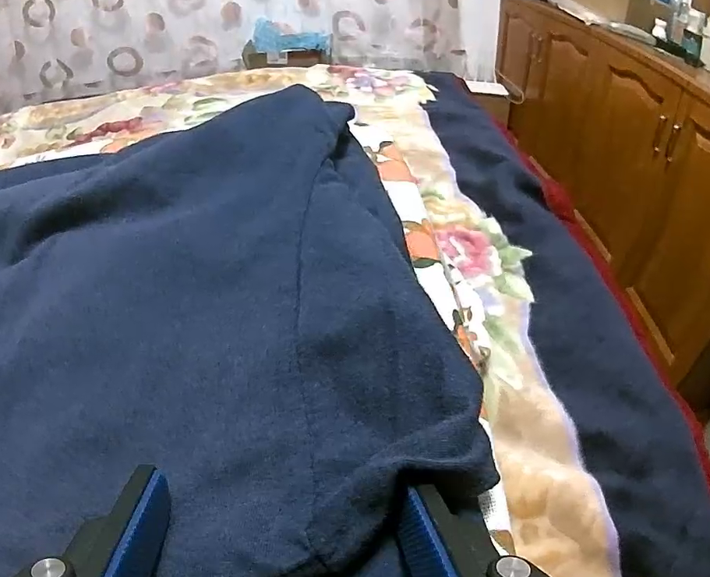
Prompt: Depth estimate for pixel (282, 398), please. Give it in inches.
Response: 4.7 inches

Prompt: Pixel (404, 384) and pixel (201, 230): which is further from the camera?
Response: pixel (201, 230)

Prompt: Compare the depth of pixel (15, 440) and pixel (675, 199). Which is farther?
Response: pixel (675, 199)

Prompt: How much distance separates the camera from pixel (260, 308) in inches?
Response: 5.6 inches

